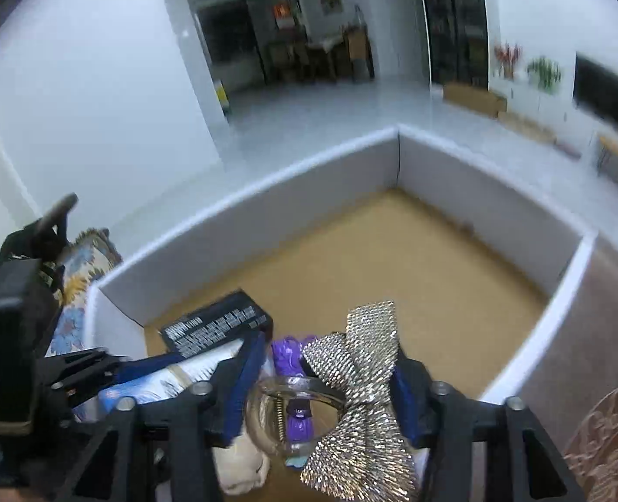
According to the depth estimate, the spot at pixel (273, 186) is 12.4 inches from the camera.
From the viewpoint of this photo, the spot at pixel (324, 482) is 2.6 inches away.
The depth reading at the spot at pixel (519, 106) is 68.5 inches.
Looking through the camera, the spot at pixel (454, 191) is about 12.0 inches away.
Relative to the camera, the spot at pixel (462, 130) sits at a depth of 70.3 inches.
